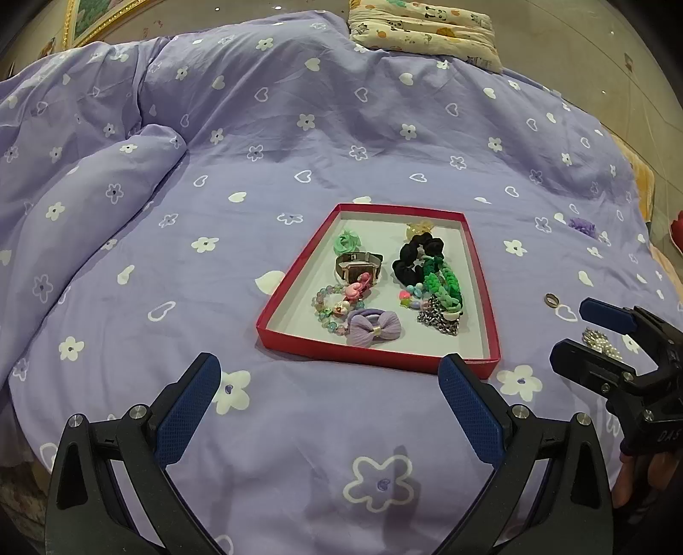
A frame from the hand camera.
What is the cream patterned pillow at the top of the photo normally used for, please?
Resting your head
The spot at pixel 453,462 is how far from the camera, in cm? A rough figure will do.
Approximately 12cm.
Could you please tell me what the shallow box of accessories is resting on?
A purple patterned sheet
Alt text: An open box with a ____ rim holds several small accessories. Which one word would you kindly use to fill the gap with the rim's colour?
Red
